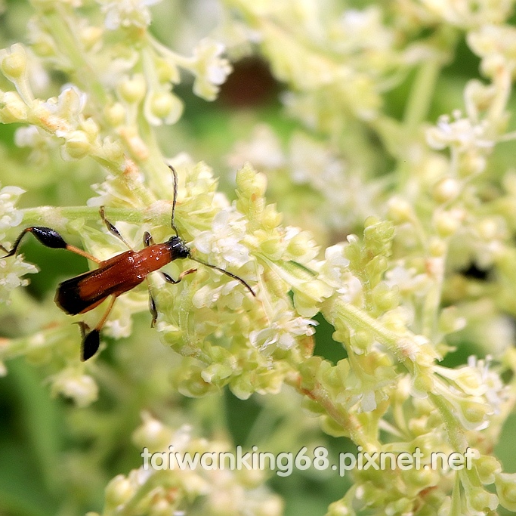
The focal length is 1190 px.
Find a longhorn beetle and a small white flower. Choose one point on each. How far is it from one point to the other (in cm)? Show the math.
Longhorn beetle: at (115, 272), depth: about 7.5 cm
Small white flower: at (0, 279), depth: about 7.3 cm
Offset across the image: about 0.7 cm
Depth offset = 7.5 - 7.3 = 0.2 cm
Total distance = sqrt(offset across the image^2 + depth offset^2) = sqrt(0.7^2 + 0.2^2) = 0.7 cm
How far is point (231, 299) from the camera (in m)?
0.069
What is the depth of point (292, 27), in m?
0.109
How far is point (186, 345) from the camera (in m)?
0.070
